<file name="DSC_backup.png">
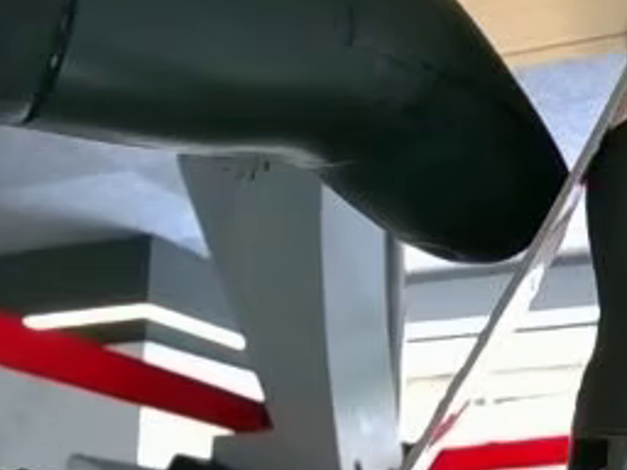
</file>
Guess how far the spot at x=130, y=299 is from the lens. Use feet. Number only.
11.9
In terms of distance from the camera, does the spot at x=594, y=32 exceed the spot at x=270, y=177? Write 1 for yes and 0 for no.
0
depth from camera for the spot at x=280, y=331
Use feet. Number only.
4.4
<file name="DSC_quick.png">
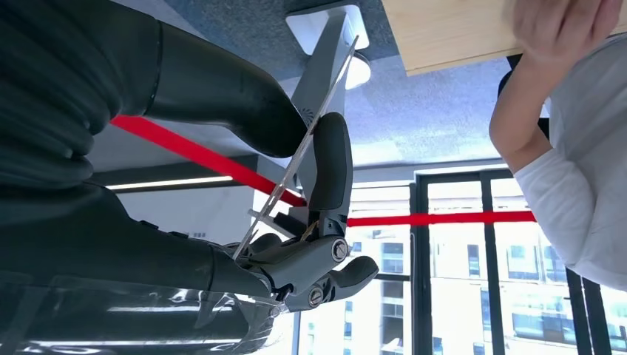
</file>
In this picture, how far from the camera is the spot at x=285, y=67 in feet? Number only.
6.3
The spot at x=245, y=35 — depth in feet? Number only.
5.4
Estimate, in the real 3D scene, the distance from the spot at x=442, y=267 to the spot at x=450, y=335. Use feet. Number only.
2.1
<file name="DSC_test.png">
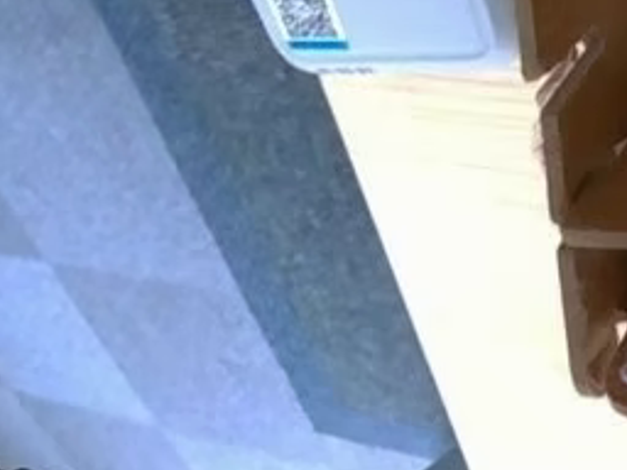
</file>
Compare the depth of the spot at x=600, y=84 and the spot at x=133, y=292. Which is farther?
spot at x=133, y=292
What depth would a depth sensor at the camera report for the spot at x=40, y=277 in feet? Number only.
8.3
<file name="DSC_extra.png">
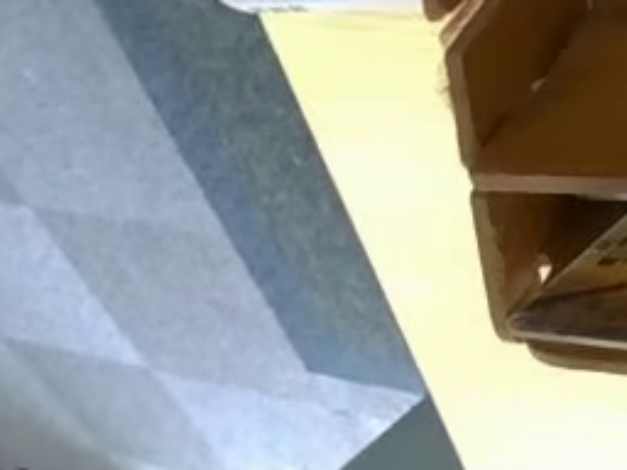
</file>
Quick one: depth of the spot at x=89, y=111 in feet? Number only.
6.7
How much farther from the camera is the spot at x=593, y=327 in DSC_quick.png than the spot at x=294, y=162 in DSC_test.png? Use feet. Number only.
3.0
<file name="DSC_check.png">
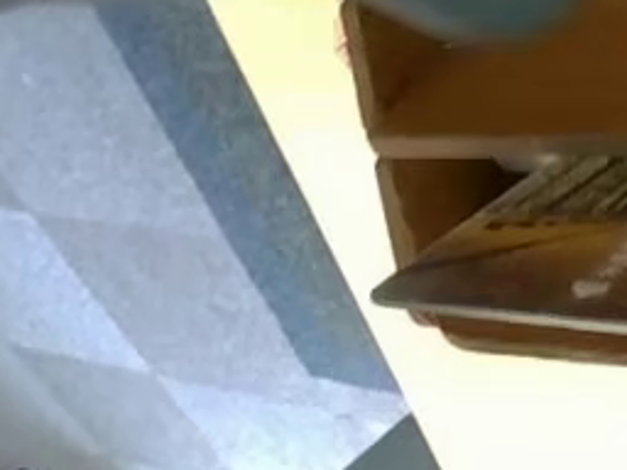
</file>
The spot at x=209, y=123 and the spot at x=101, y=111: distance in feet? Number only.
0.8
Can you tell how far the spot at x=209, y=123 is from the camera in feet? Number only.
6.1
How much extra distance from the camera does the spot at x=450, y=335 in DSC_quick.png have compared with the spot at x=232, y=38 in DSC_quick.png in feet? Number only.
4.6
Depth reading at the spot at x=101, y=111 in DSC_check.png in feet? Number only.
6.6
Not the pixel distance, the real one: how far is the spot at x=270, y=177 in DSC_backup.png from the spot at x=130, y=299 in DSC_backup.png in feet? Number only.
7.6
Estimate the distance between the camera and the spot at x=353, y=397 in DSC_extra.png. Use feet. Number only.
7.7
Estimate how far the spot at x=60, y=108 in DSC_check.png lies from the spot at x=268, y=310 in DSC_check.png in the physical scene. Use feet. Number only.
1.7
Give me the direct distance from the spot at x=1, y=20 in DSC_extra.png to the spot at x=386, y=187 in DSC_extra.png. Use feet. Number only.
5.6
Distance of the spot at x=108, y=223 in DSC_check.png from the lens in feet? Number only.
7.6
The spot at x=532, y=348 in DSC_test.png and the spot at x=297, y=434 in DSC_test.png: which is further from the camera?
spot at x=297, y=434 in DSC_test.png
